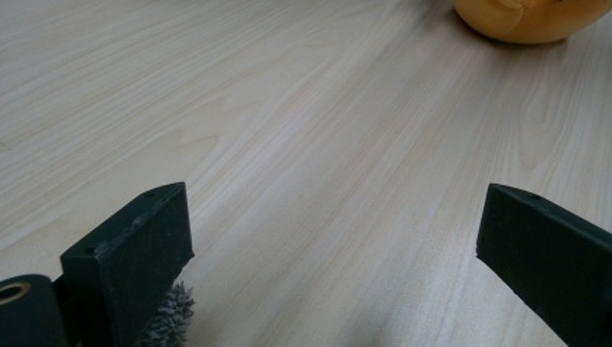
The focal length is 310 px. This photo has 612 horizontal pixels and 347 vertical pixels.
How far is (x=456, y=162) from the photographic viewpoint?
7.58 inches

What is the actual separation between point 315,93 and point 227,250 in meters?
0.127

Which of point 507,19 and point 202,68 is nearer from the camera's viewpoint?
point 202,68

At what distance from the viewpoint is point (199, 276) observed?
139 mm

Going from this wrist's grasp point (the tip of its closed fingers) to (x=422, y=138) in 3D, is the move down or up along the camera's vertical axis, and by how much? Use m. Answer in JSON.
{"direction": "up", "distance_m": 0.031}

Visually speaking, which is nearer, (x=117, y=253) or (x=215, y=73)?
(x=117, y=253)

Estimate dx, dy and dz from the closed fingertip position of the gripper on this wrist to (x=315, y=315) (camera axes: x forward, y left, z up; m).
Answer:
(0.020, 0.006, -0.053)

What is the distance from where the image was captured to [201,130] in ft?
0.633

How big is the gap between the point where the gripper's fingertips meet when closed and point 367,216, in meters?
0.058

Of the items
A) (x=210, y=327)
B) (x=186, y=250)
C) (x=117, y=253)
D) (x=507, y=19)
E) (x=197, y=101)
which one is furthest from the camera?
(x=507, y=19)

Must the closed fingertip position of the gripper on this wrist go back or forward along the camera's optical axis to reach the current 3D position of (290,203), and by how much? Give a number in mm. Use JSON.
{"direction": "forward", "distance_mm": 53}

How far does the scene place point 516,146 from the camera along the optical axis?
205mm

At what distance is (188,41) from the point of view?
25.2 centimetres

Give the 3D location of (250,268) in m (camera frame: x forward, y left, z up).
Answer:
(0.144, 0.026, -0.043)

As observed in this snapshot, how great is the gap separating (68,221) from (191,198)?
57 mm

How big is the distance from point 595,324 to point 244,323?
11.2 cm

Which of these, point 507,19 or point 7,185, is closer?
point 7,185

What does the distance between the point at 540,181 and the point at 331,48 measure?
0.178 metres

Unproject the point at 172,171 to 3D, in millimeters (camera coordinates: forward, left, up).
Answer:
(173, 74, 1)

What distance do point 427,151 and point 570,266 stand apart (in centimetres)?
13.8

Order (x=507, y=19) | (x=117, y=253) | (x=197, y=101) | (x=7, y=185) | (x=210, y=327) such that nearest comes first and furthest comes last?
(x=117, y=253) → (x=210, y=327) → (x=7, y=185) → (x=197, y=101) → (x=507, y=19)

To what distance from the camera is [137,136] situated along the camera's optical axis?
0.611ft

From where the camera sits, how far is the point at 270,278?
14.1 cm

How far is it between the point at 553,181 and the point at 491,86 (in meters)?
0.092

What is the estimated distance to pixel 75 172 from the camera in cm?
16.8

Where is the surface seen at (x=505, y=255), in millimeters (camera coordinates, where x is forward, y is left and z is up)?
(83, -53, -22)

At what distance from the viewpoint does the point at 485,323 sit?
0.136m
